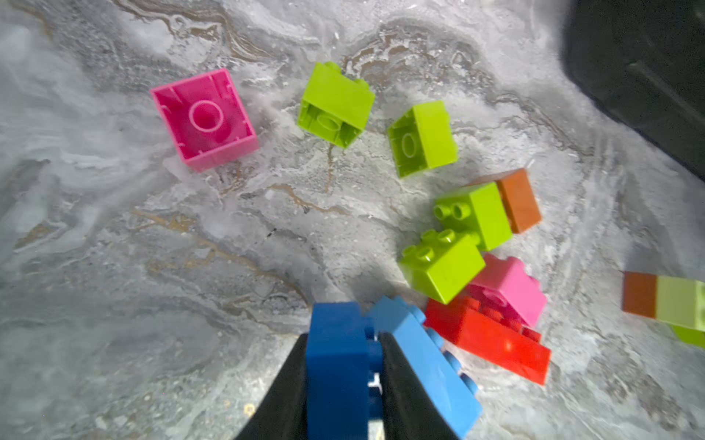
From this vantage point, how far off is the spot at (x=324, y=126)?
13.4 cm
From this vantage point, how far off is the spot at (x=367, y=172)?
15.1 cm
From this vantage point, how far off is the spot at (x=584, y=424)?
18.4 cm
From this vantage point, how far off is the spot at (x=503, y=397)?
16.7 cm
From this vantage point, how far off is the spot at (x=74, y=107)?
11.4 cm
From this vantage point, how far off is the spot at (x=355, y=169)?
14.9 cm
